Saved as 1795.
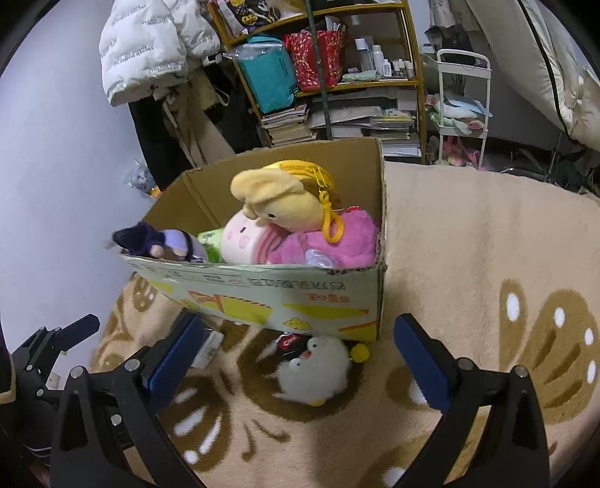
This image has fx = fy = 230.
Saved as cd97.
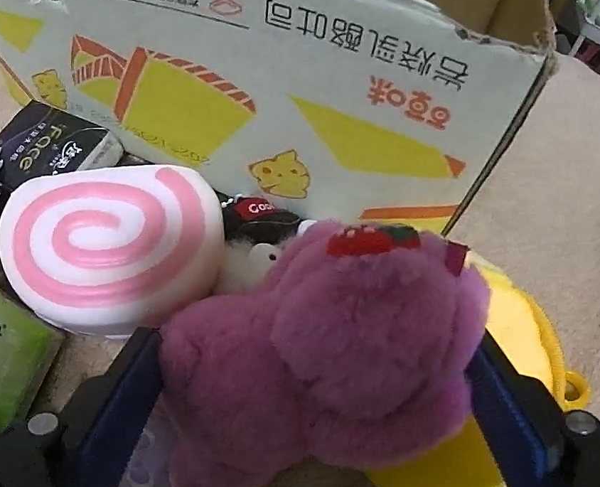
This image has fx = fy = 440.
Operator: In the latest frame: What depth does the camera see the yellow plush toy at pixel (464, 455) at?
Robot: approx. 11.8 centimeters
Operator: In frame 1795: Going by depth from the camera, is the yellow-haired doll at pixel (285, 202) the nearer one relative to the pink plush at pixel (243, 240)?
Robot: yep
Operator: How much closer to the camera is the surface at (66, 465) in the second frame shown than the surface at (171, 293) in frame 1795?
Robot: 14.9 centimeters
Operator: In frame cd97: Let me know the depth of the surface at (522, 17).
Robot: approx. 13.4 centimeters
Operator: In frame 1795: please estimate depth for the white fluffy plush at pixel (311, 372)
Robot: approx. 15.5 centimeters
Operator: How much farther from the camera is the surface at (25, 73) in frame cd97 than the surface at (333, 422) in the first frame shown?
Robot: 2.8 centimeters
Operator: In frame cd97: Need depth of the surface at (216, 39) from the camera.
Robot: approx. 11.9 centimeters
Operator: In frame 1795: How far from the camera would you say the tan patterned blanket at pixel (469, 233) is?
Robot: approx. 21.5 centimeters
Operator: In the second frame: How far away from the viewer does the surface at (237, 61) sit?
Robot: approx. 12.4 centimeters
